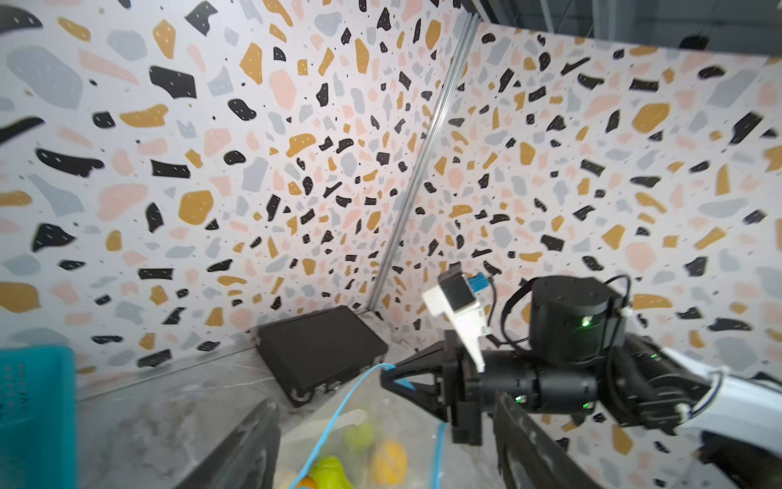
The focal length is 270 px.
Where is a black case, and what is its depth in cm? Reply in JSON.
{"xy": [316, 349], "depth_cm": 66.8}
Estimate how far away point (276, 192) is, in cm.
60.5
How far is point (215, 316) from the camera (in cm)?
63.1
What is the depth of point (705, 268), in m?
0.56
